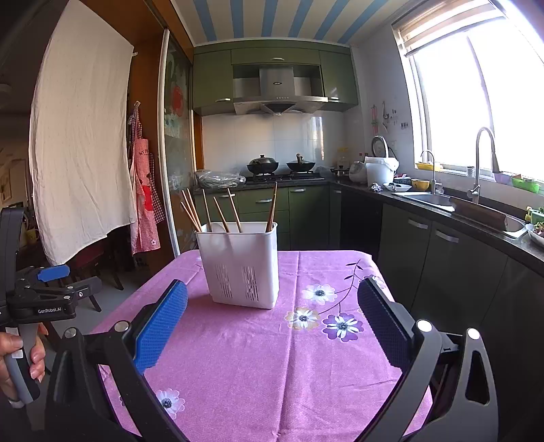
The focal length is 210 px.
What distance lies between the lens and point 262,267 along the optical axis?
1.143 ft

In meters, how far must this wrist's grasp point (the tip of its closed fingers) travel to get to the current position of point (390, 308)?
0.074

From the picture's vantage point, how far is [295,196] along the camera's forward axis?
1918 millimetres

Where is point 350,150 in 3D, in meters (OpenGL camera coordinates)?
(0.942, 0.874, -2.232)

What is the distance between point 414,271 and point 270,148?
1.957 meters

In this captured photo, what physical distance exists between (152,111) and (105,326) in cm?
138.4

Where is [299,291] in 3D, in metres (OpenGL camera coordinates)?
(0.062, -0.143, -0.431)

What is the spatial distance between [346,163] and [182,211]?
72.71 inches

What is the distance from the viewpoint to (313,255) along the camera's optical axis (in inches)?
23.28

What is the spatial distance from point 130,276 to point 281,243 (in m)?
1.665

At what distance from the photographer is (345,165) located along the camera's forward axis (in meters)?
2.262

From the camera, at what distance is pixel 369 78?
1.597 metres

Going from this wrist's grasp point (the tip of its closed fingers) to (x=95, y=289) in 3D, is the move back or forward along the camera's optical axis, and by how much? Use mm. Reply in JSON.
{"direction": "forward", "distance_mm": 34}

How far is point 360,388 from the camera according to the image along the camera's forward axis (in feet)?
0.621

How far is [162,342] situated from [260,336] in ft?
0.877

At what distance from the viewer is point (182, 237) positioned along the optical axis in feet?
5.078

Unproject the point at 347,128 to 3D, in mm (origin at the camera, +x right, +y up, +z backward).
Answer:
(936, 1163, -2226)

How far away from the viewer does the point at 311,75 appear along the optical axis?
1.998m

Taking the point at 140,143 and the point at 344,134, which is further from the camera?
the point at 344,134

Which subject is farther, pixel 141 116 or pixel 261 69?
pixel 261 69

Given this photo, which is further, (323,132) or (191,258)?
(323,132)

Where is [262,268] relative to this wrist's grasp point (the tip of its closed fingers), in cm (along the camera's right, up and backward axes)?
(-1.5, -3.8, -22.1)

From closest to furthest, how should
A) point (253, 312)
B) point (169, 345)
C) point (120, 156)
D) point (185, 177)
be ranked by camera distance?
point (169, 345) < point (253, 312) < point (120, 156) < point (185, 177)

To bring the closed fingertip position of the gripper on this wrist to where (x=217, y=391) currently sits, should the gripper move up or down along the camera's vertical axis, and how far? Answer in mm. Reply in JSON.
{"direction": "down", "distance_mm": 184}

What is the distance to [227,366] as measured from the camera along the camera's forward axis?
0.818 ft

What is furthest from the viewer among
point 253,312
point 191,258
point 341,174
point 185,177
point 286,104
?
point 341,174

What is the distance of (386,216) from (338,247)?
83.0 centimetres
